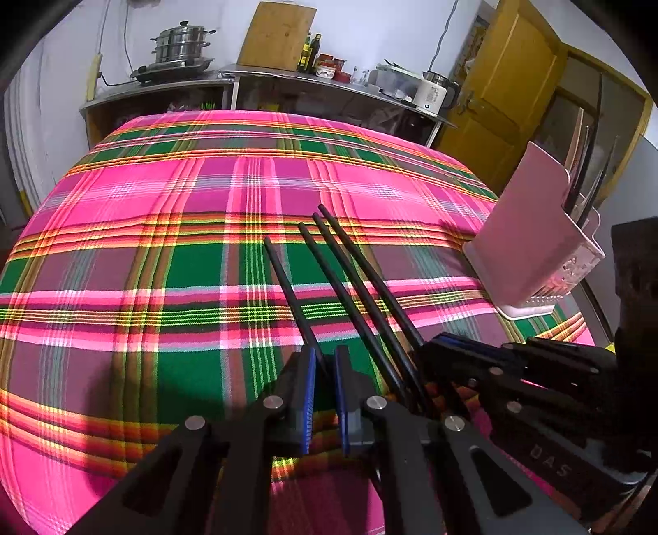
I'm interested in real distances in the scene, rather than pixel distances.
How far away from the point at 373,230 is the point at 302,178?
0.297 feet

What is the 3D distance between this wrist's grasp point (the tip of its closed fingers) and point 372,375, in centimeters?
3.0

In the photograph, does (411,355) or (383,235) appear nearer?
(411,355)

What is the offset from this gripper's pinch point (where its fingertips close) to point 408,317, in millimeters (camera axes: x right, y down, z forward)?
(55, -15, 30)

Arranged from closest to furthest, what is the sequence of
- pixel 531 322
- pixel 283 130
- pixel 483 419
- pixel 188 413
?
pixel 188 413 < pixel 483 419 < pixel 531 322 < pixel 283 130

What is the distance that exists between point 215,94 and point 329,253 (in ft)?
3.578

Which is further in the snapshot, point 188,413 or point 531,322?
point 531,322

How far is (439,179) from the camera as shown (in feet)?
1.162

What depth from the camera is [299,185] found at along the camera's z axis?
0.738 feet

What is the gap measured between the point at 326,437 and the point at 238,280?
3.98 inches

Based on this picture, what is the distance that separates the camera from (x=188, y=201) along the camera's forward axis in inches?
6.91

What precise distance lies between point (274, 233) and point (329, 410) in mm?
125

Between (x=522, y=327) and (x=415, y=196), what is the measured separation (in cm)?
19.3

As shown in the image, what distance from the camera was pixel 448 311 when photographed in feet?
0.578

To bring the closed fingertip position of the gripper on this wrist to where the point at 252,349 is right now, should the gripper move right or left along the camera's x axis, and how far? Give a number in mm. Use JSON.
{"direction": "left", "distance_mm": 38}

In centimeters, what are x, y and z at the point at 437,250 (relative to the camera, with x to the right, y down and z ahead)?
(10.4, -3.5, 21.9)

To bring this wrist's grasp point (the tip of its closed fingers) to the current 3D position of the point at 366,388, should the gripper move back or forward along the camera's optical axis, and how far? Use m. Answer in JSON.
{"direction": "back", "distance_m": 0.041}

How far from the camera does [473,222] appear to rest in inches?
11.43

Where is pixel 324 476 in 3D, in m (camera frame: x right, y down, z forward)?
(-0.001, 0.088, 0.094)

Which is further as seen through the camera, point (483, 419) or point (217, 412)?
point (483, 419)

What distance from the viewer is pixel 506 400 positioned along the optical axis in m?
0.080

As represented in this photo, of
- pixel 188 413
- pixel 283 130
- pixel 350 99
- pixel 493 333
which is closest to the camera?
pixel 188 413

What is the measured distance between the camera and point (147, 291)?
4.83 inches

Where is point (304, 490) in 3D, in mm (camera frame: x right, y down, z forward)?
(-10, 92, 87)

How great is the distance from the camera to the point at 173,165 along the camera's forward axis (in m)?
0.205

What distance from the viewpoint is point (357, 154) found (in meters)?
0.313

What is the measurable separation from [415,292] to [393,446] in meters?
0.135
